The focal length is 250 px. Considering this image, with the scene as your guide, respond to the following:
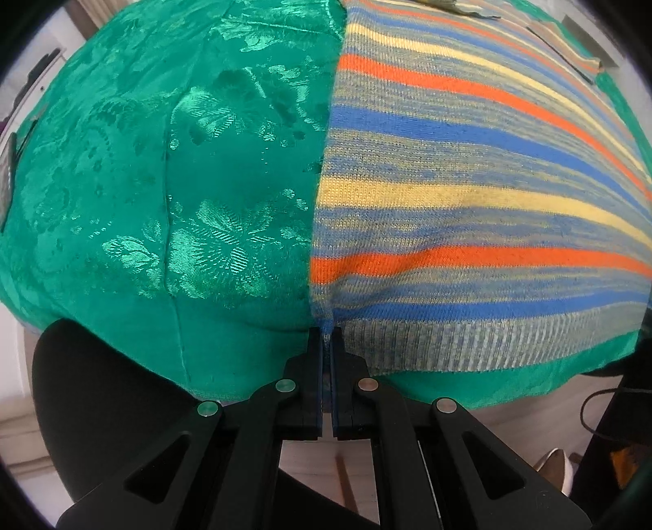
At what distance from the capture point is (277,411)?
6.6cm

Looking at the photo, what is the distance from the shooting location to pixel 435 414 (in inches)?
2.38

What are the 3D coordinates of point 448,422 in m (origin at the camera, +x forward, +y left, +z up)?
(0.056, -0.036, -0.043)

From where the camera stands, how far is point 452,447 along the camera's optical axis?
0.05 m

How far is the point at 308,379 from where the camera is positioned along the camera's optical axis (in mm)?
83

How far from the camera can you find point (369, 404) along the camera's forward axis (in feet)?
0.22

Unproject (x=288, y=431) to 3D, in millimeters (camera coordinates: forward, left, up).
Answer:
(64, 10, -48)

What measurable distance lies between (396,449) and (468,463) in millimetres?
21

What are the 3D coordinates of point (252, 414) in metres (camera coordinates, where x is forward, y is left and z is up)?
(0.063, 0.021, -0.042)

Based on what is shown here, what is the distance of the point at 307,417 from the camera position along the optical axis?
0.217ft

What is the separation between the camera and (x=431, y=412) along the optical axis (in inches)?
2.47

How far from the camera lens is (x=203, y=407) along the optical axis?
0.212ft

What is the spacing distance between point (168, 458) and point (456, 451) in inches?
3.07

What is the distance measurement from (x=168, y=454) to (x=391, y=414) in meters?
0.07

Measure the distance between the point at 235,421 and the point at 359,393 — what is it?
39 millimetres

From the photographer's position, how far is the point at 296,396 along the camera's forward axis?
0.239 ft
